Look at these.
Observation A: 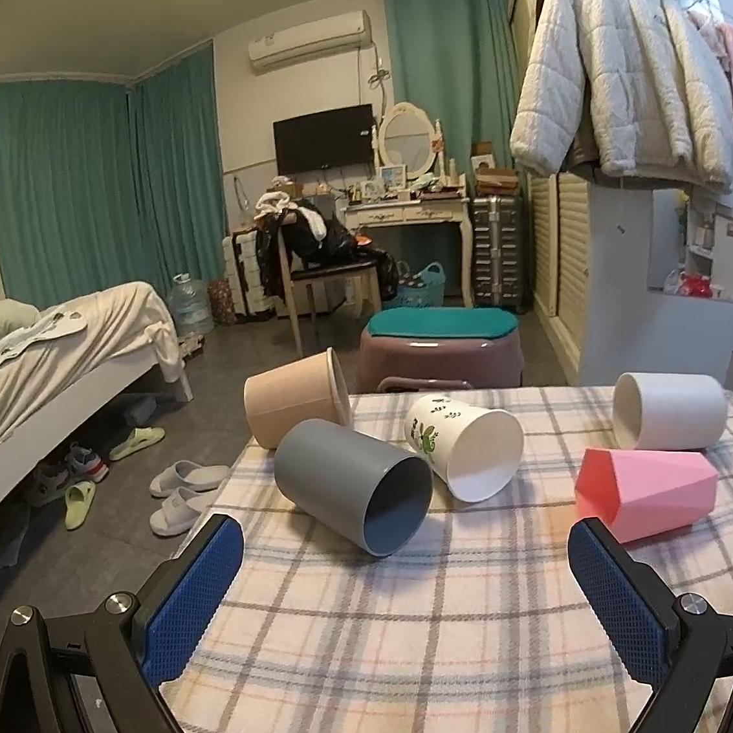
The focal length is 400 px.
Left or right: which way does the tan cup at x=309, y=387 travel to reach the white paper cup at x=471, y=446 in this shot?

Right.

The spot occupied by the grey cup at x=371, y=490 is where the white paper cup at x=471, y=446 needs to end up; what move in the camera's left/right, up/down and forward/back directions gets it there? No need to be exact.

66 mm left, 20 mm down and 51 mm back.

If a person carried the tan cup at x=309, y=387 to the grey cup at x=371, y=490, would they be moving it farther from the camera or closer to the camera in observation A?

Closer.

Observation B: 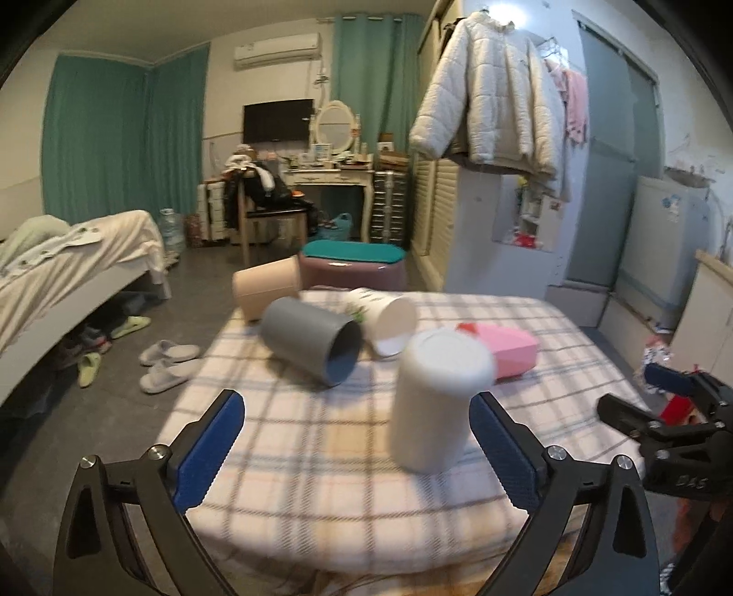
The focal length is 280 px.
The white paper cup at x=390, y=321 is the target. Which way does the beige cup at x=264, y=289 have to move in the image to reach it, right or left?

Right.

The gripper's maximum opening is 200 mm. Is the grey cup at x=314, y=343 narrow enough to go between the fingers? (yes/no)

Yes.

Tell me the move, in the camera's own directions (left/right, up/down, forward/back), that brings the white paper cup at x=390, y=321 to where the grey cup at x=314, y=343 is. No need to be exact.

78 mm left, 20 mm down and 59 mm back.

